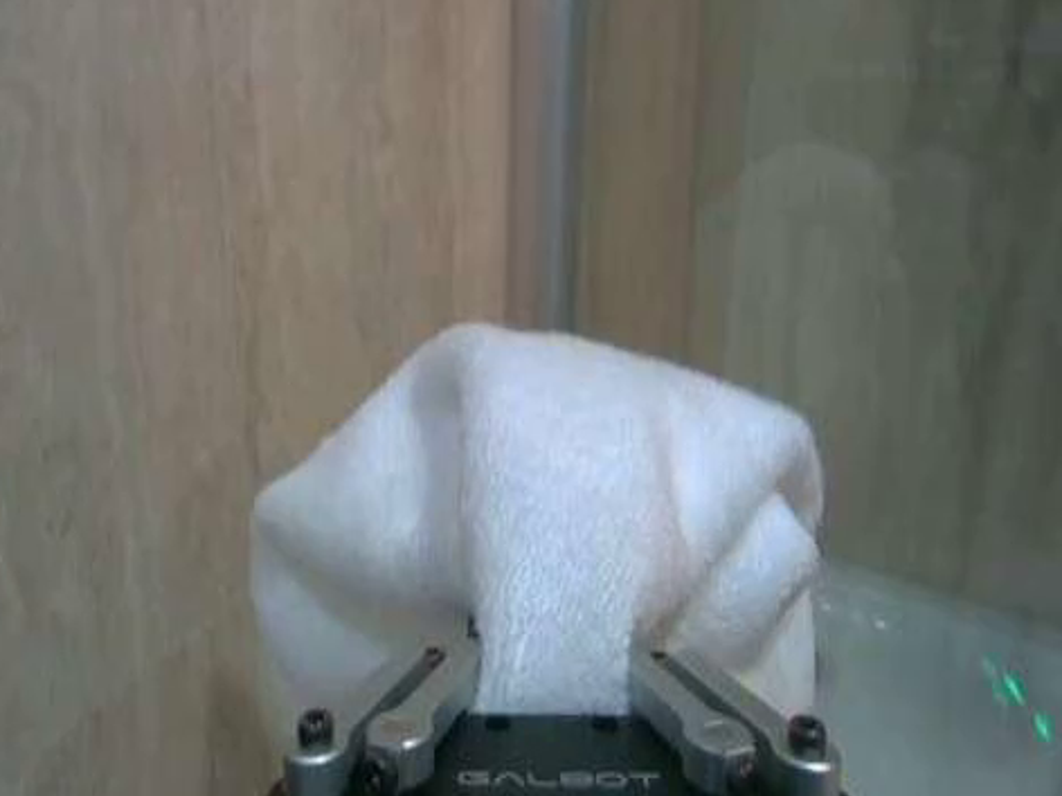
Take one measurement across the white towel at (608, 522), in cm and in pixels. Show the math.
Real size: about 17.6 cm
Endpoints: (254, 510), (814, 530)
Size in pixels = sqrt((814 - 254)^2 + (530 - 510)^2) = 560 px
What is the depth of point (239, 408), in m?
0.329
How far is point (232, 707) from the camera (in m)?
0.351
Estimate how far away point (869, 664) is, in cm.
48.3
